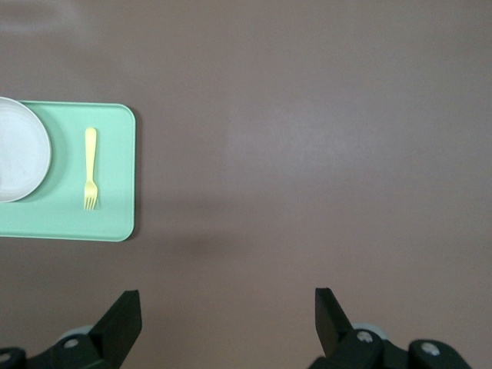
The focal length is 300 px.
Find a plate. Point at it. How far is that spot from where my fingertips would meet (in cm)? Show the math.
Where the fingertips would meet: at (228, 294), depth ≈ 16.4 cm
Plate: at (19, 150), depth ≈ 57.3 cm
Ahead = object depth − fingertip depth = 57.3 − 16.4 = 40.9 cm
Right of the fingertips ≈ -43.4 cm
Down from the fingertips ≈ -12.9 cm
Distance = √(ahead² + right² + down²) = √(40.9² + (-43.4)² + (-12.9)²) = 61.0 cm
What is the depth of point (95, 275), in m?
0.59
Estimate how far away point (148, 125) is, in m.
0.57
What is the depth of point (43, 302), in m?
0.60
